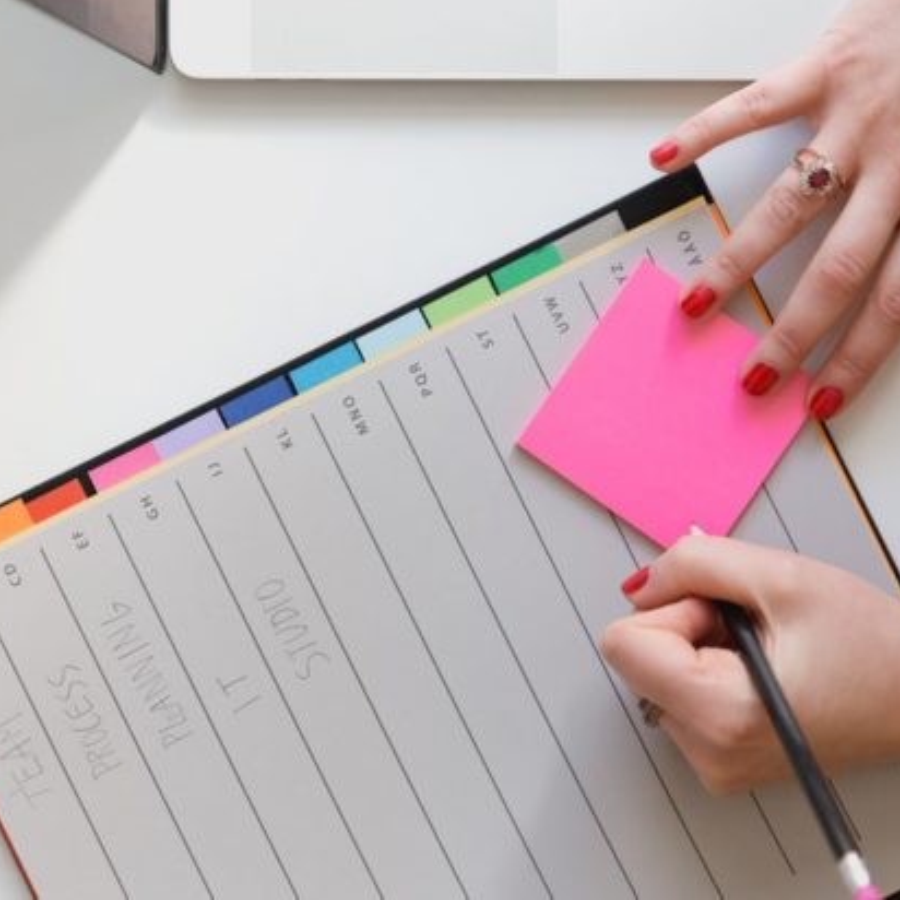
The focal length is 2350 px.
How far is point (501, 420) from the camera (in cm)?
78.6
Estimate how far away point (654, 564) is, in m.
0.766
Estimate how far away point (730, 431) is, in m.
0.783
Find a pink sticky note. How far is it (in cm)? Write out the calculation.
Location: (665, 416)
Edges: (584, 348), (754, 492)
Apparent span = √((754 − 584)² + (492 − 348)²) = 223 px
Actual span ≈ 7.4 cm
Distance from the camera = focal length × actual span ÷ apparent span = 2350 × 7.4 ÷ 223 = 78.0 cm
